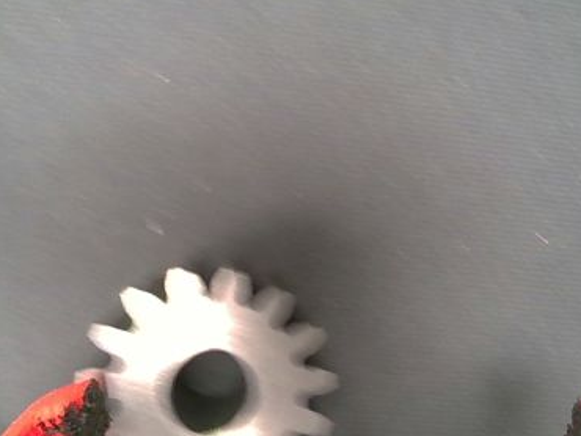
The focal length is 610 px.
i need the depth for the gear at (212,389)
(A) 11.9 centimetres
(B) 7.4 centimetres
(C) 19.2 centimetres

A

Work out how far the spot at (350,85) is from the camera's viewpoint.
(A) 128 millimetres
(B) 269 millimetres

A

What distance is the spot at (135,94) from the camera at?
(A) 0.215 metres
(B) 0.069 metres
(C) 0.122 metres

C

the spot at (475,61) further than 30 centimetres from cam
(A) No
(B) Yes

A

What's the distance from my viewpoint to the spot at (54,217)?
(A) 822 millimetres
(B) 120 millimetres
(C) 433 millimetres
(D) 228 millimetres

B

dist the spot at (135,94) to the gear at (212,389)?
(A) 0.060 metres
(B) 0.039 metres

A

